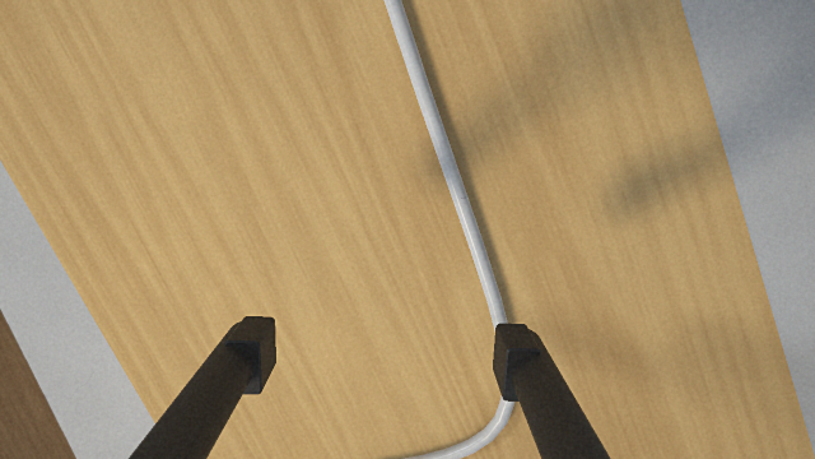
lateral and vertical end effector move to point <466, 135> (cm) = 2.9 right, 5.7 up
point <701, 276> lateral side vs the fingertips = right
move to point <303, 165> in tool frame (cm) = 3.6 left, 4.4 up, 7.3 forward
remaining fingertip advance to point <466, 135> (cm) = 6.0
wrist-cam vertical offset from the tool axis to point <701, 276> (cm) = 0.5 up
